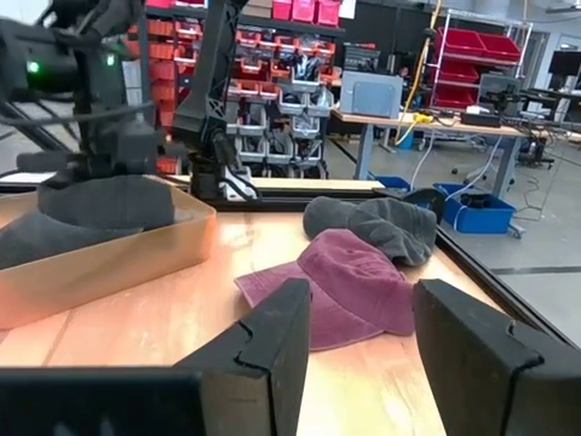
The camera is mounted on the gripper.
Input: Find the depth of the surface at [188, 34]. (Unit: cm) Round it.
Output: 229
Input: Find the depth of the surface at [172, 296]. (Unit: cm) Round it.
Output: 45
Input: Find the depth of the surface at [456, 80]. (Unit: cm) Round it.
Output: 348
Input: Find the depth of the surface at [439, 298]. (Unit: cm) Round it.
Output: 8
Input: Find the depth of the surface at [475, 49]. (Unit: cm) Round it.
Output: 341
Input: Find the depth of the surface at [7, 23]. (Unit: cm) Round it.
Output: 37
